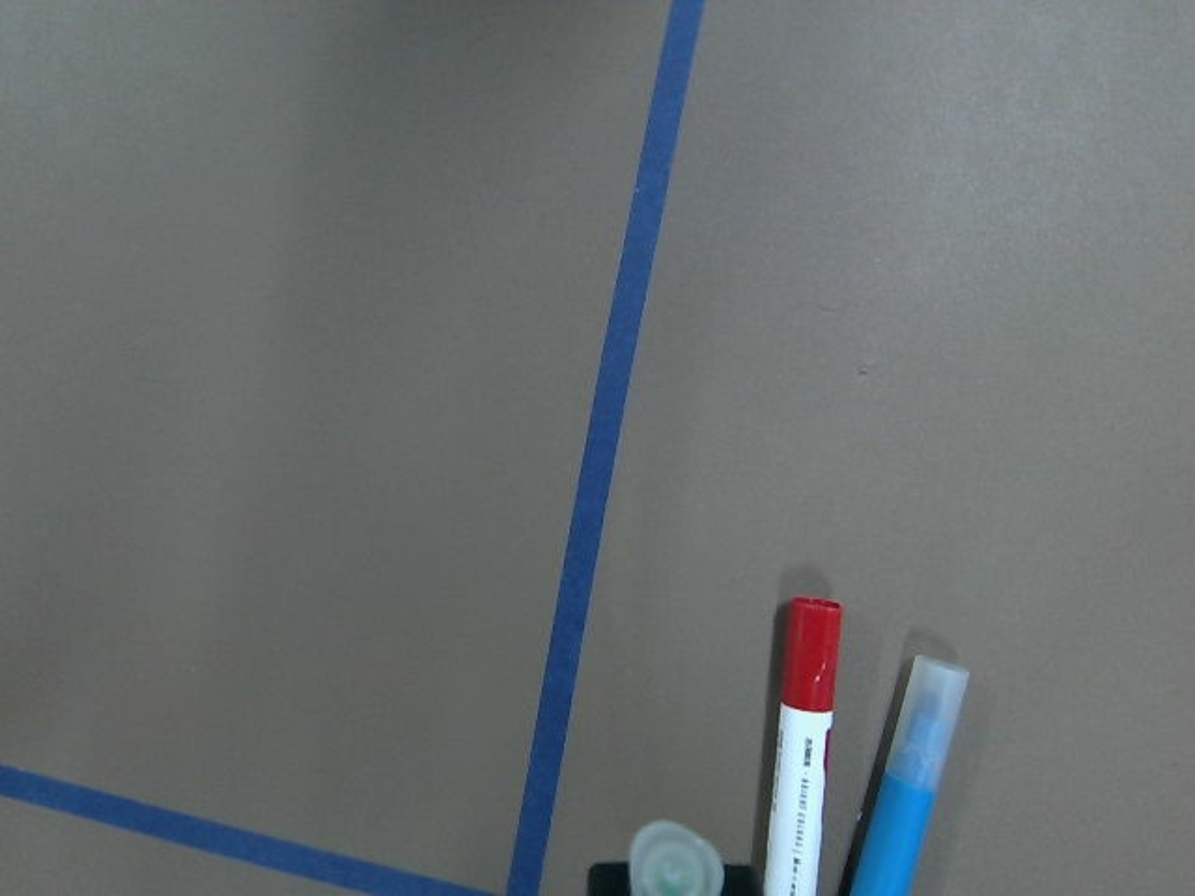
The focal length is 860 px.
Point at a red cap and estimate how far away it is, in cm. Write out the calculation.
Pixel: (815, 616)
Endpoints: (807, 710), (816, 598)
Span in pixels = √((816 − 807)² + (710 − 598)²) = 112 px
True span ≈ 3.2 cm
Depth = focal length × true span / span in pixels = 860 × 3.2 / 112 = 24.6 cm
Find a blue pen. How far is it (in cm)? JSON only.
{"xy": [936, 689], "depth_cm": 24.9}
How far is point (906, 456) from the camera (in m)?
0.26
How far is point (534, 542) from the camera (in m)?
0.27
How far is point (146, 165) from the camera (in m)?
0.29
